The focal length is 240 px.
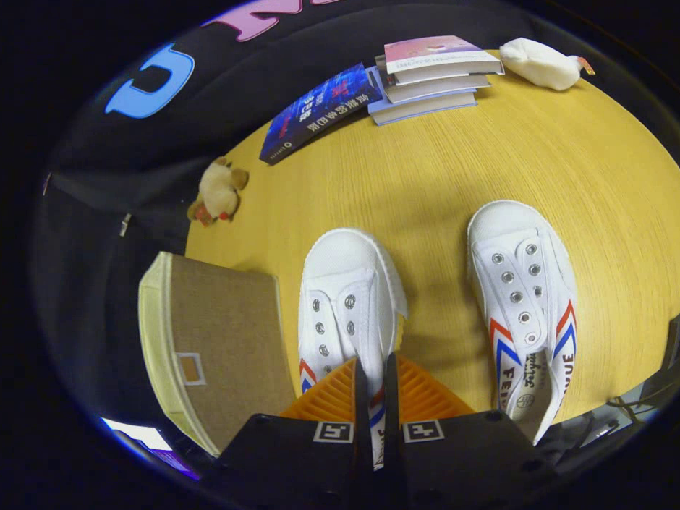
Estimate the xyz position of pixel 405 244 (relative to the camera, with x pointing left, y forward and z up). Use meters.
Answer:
(-0.068, 0.240, 0.013)

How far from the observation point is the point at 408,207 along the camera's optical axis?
0.816 ft

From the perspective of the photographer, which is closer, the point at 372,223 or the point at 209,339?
the point at 209,339

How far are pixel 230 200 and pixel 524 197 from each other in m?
0.501

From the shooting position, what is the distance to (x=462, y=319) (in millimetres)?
188

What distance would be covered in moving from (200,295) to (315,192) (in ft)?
0.745

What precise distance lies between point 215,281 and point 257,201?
0.792 feet

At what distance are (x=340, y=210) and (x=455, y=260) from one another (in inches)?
6.44

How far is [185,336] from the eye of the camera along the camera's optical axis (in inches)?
7.35

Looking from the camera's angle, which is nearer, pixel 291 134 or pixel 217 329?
pixel 217 329

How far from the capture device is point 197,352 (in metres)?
0.191

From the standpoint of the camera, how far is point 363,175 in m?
0.299

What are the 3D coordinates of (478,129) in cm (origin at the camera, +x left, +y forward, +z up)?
(-16.4, 22.1, 18.7)

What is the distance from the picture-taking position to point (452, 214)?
0.714 feet

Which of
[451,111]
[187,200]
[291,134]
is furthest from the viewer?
[187,200]

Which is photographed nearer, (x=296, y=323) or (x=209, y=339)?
(x=209, y=339)

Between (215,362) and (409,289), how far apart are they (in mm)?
226

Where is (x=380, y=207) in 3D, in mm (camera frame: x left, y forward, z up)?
(-46, 270, 65)

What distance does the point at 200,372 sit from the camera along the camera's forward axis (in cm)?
18.1

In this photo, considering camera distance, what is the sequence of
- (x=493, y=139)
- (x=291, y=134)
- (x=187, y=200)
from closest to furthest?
(x=493, y=139) → (x=291, y=134) → (x=187, y=200)

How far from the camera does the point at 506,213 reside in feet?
0.474

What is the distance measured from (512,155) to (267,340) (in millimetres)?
394

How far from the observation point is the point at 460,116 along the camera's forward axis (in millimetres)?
240
